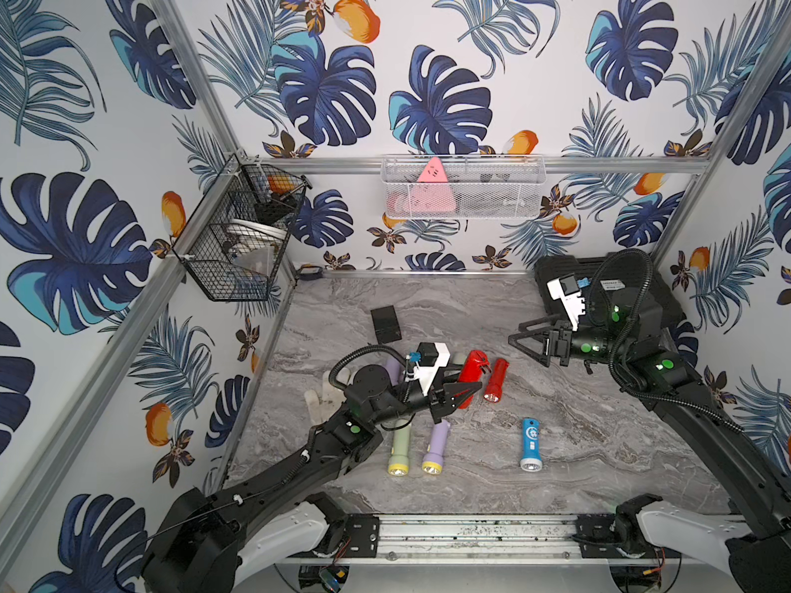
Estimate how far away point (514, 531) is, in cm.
77.2
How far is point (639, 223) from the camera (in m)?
1.13
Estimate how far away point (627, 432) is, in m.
0.91
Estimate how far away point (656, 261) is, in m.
1.19
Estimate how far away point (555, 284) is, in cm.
61.9
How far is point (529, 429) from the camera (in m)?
0.88
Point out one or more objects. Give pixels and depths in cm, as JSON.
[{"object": "black tape roll", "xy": [308, 271], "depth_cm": 124.0}, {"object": "aluminium base rail", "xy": [402, 539], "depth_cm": 76.9}, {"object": "blue flashlight", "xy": [531, 461], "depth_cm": 82.0}, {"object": "small black box", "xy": [385, 320], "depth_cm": 107.4}]
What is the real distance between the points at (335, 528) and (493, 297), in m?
0.76
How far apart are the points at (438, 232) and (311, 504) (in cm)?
80.6
